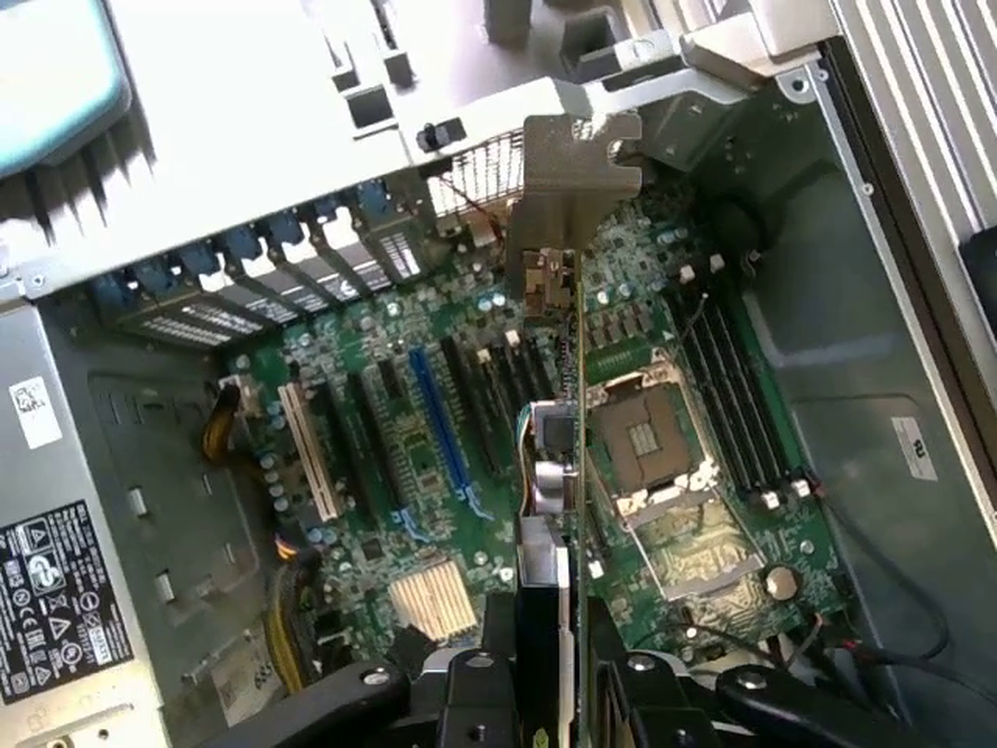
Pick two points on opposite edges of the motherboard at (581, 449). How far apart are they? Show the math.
Actual size ≈ 31.7 cm
Endpoints: (278, 550), (775, 386)
Apparent size = √((775 - 278)² + (550 - 386)²) = 523 px
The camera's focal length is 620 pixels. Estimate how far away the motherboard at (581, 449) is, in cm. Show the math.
Depth = focal length · actual size / apparent size = 620 · 31.7 / 523 = 37.6 cm
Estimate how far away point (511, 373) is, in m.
0.38
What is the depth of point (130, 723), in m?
0.23
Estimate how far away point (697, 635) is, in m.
0.38
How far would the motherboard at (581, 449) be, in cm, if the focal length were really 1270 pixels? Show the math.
Depth = focal length · actual size / apparent size = 1270 · 31.7 / 523 = 77.0 cm
